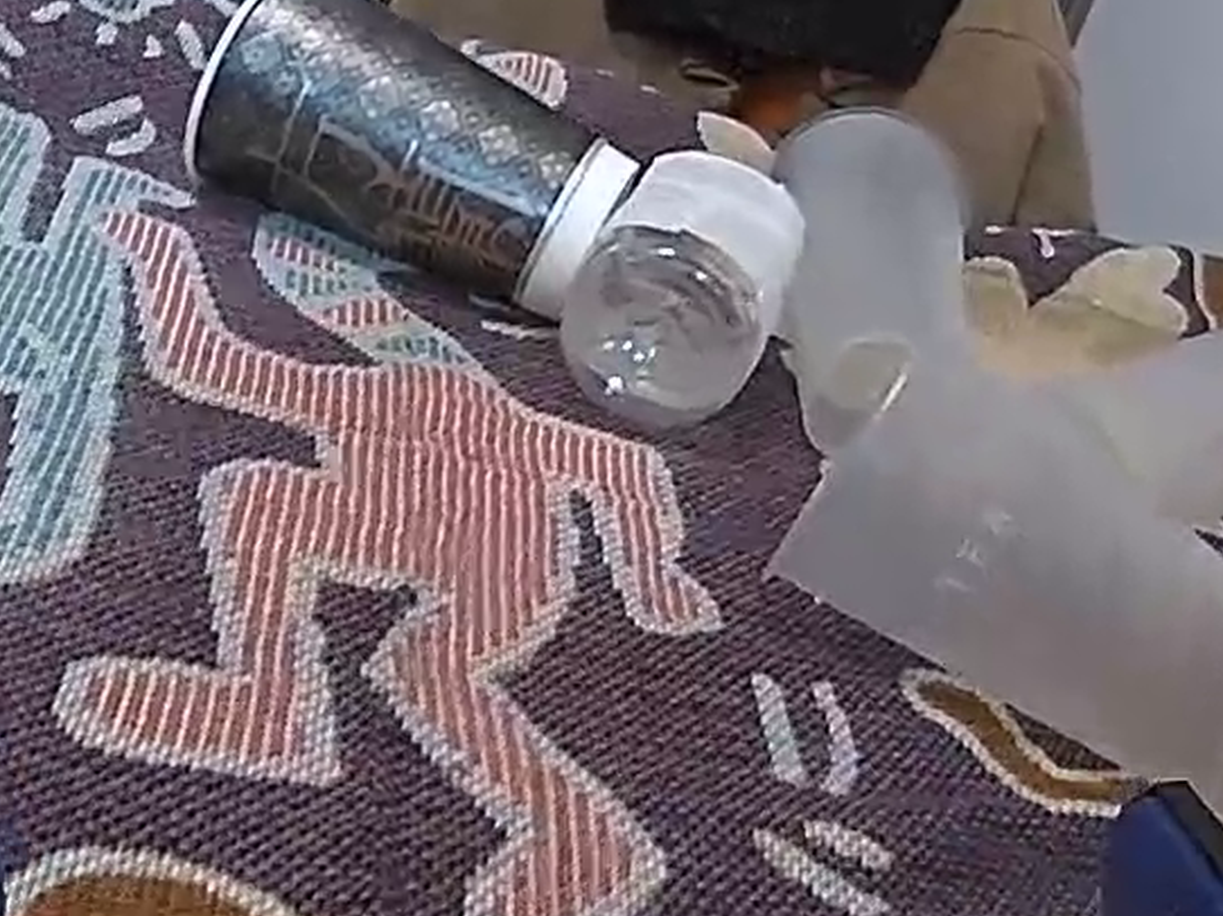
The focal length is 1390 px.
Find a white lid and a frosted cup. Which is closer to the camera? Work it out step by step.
White lid: at (702, 195), depth: about 44.6 cm
Frosted cup: at (978, 522), depth: about 33.2 cm
Compare the depths: 33.2 < 44.6
Answer: frosted cup
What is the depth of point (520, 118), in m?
0.445
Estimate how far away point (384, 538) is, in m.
0.340
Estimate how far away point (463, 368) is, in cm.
42.8
